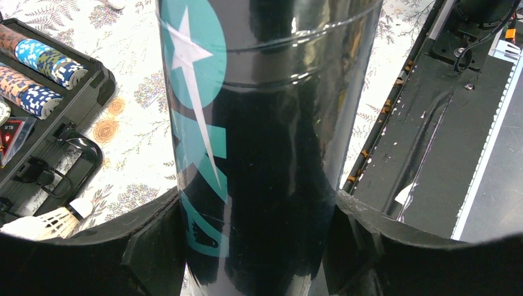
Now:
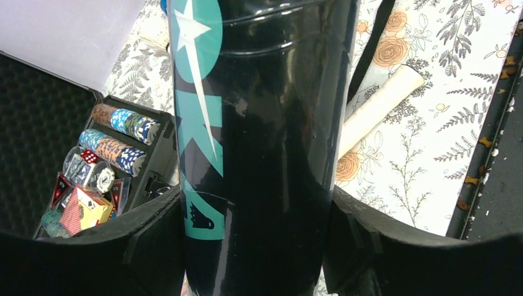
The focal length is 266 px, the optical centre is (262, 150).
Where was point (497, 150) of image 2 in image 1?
[370, 159]
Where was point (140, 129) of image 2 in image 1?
[62, 70]
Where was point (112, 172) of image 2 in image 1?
[7, 108]
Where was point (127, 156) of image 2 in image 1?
[37, 94]
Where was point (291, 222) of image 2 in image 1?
moved
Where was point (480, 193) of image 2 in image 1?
[355, 187]
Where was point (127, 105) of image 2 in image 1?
[42, 38]
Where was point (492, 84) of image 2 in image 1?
[376, 114]
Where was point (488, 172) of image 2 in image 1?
[362, 173]
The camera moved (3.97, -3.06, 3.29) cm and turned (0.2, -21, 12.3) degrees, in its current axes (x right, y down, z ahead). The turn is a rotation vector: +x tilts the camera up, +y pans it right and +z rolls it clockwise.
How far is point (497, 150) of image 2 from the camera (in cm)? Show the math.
Same point in image 1: (370, 159)
Lens distortion: small
Without the rotation = (370, 159) rotated by (-0.2, 21, -12.3) degrees = (509, 121)
Parallax in y = 121 − 150 = -29 px
Pixels from centre = 121 − 150 = -29 px
Depth = (focal length × move down − pixels from centre × move ahead) ÷ parallax = (266 × (-3.06) − (-29) × 3.29) ÷ (-29) = (-813.96 − (-95.41)) ÷ (-29) = -718.55 ÷ (-29) = 24.8 cm
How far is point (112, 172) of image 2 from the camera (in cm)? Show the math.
Same point in image 1: (7, 108)
Lens distortion: small
Without the rotation = (7, 108) rotated by (-0.2, 21, -12.3) degrees = (148, 152)
Parallax in x = 148 − 112 = 36 px
Pixels from centre = 148 − 262 = -114 px
Depth = (focal length × move right − pixels from centre × move ahead) ÷ parallax = (266 × 3.97 − (-114) × 3.29) ÷ 36 = (1056.02 − (-375.06)) ÷ 36 = 1431.08 ÷ 36 = 39.8 cm
